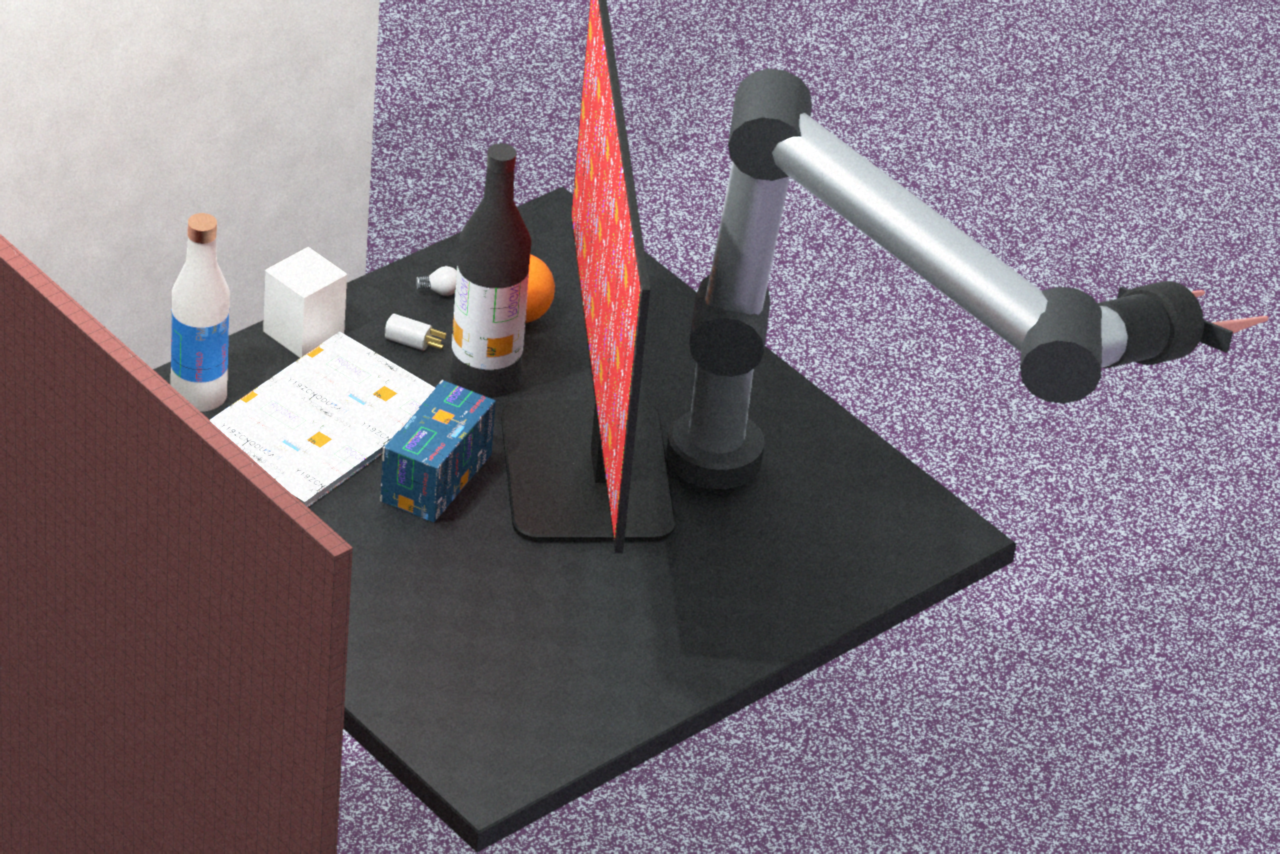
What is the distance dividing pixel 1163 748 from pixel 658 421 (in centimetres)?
122.3

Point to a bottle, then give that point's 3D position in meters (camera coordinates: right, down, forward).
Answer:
[200, 320], at (-0.458, -0.111, 4.713)

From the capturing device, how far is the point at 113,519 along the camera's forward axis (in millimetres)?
4239

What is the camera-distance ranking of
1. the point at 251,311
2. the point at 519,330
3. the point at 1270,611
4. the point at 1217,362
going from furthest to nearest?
the point at 1217,362, the point at 1270,611, the point at 251,311, the point at 519,330

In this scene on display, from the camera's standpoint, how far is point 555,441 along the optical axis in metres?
4.787

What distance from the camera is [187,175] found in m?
5.262

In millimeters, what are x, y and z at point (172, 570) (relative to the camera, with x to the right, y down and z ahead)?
(-433, 133, 4184)

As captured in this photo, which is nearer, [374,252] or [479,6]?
[374,252]

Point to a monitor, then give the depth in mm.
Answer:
(596,436), 4726 mm

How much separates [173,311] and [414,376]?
282 millimetres

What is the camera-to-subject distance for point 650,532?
184.56 inches

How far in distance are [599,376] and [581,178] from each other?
0.271 metres

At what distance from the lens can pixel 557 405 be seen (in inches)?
190.25

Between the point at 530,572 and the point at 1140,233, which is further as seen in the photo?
the point at 1140,233

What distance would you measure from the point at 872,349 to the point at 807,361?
0.099 metres

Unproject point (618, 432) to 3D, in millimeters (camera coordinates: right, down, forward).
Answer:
(-21, 5, 4446)

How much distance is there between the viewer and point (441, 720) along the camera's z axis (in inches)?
175.75

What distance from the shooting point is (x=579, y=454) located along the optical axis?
4.774 m

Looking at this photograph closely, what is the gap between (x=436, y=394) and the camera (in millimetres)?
4728
